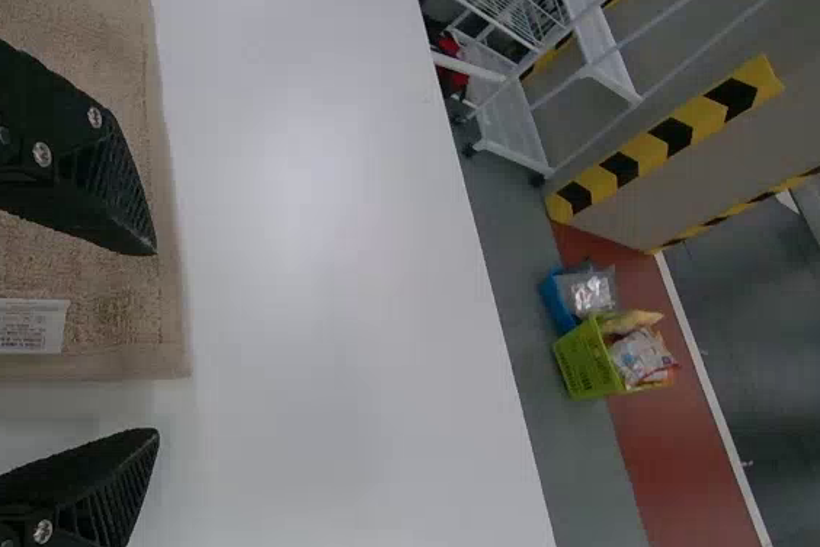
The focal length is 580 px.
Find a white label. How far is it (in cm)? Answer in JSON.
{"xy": [18, 326], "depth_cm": 19.1}
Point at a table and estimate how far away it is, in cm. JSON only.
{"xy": [342, 360], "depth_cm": 27.4}
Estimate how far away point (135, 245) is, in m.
0.179
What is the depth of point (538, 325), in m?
1.894
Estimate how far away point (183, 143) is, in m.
0.268
